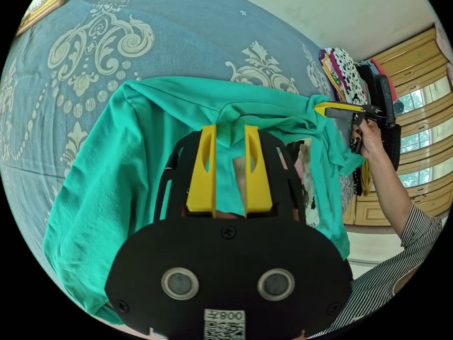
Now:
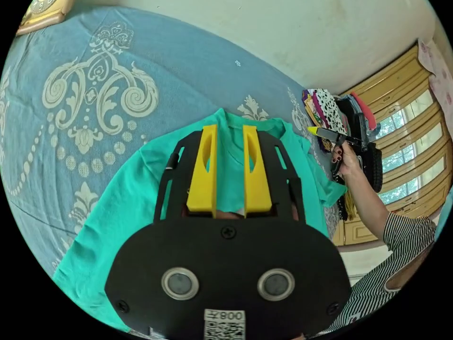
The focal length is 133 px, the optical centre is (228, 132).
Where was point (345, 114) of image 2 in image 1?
[365, 81]
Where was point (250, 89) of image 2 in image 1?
[257, 36]
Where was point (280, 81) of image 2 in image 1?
[293, 36]
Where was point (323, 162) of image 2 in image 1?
[341, 126]
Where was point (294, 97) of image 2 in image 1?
[310, 54]
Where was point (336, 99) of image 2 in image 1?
[356, 64]
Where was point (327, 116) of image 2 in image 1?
[346, 77]
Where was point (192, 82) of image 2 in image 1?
[190, 26]
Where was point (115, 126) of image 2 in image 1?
[110, 67]
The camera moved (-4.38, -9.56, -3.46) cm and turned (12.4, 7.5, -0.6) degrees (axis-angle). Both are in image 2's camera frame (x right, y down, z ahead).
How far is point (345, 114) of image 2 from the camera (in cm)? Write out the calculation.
Match in image 1: (365, 81)
Lens distortion: too large to triangulate
Depth ≈ 125.6 cm
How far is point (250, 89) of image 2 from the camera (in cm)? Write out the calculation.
Match in image 1: (257, 36)
Lens distortion: too large to triangulate
Depth ≈ 61.1 cm
